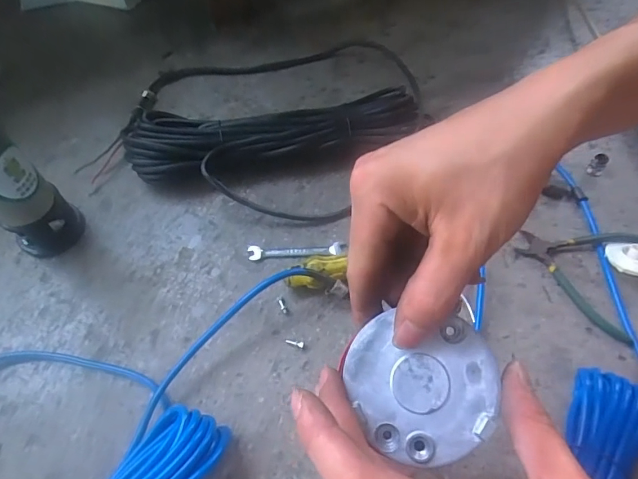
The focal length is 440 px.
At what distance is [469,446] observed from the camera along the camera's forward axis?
8.13 inches

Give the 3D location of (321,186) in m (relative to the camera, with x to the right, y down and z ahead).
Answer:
(0.003, -0.068, 0.576)

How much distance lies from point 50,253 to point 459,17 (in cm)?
74.1

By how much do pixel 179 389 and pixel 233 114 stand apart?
1.282 ft

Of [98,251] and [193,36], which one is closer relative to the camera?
[98,251]

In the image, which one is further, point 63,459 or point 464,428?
point 63,459

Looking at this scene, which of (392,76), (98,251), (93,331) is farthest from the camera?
(392,76)

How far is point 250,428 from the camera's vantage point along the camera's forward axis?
0.42m

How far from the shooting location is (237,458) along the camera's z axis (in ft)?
1.34

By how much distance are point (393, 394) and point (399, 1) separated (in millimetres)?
769

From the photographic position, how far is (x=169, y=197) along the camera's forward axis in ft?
1.85

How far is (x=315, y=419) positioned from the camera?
0.560ft

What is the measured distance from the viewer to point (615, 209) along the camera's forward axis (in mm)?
555

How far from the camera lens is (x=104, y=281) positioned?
509 millimetres

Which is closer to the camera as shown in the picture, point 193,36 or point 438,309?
point 438,309

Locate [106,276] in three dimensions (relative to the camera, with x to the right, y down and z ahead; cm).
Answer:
(-24.5, 4.3, 51.2)

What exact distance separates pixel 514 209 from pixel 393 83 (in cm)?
48.7

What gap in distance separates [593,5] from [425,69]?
0.38 m

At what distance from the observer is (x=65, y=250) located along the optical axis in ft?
1.73

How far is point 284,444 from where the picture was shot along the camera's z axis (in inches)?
16.37

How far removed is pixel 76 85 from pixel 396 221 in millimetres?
668

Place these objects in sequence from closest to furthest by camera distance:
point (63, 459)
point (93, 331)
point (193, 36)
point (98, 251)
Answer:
point (63, 459), point (93, 331), point (98, 251), point (193, 36)

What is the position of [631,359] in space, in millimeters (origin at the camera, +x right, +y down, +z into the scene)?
(316, 121, 449)
